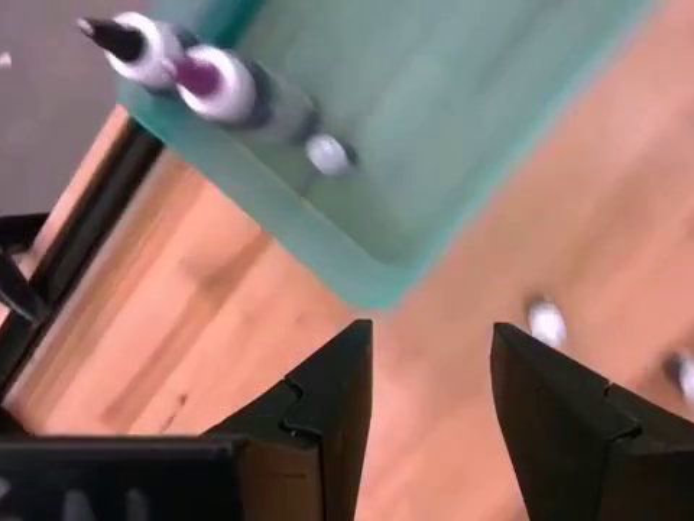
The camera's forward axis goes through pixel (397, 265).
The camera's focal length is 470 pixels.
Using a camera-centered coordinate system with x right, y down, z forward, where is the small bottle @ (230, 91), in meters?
[-0.070, -0.073, 0.196]

